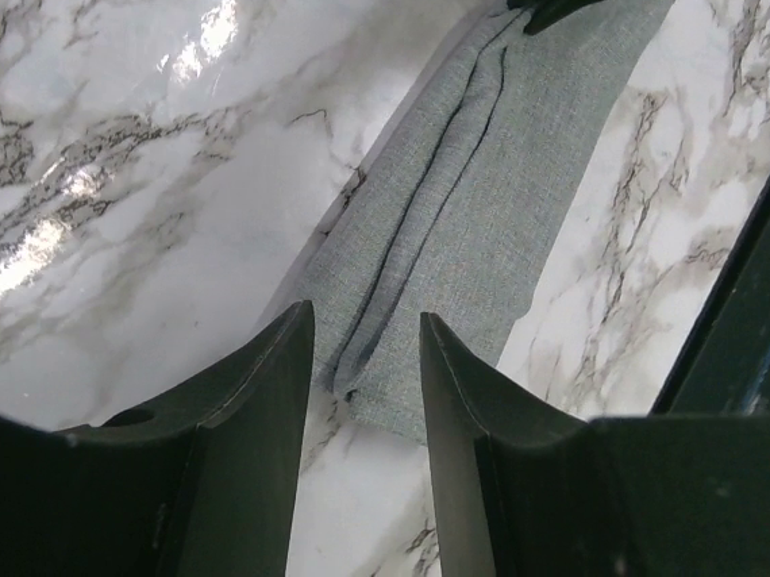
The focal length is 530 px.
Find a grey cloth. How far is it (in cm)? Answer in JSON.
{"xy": [450, 226], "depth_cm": 21.2}
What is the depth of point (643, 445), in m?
0.03
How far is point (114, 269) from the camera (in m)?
0.18
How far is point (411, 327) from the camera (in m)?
0.21
